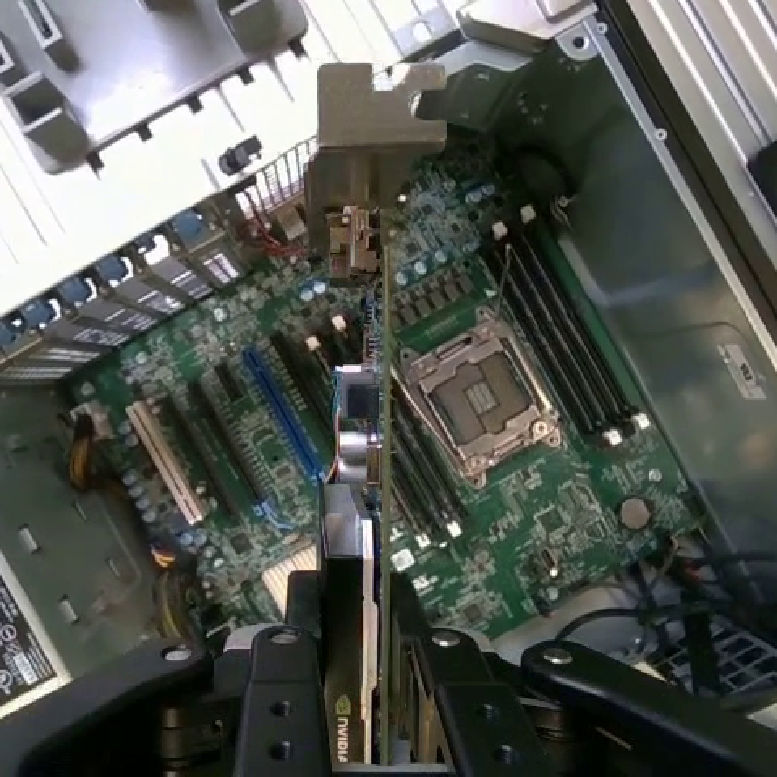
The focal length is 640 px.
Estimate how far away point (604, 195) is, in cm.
33.2
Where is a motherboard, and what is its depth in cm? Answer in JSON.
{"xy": [536, 478], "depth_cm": 41.1}
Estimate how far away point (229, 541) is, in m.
0.417
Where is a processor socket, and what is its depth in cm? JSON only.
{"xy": [475, 389], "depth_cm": 40.9}
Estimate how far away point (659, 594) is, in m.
0.418
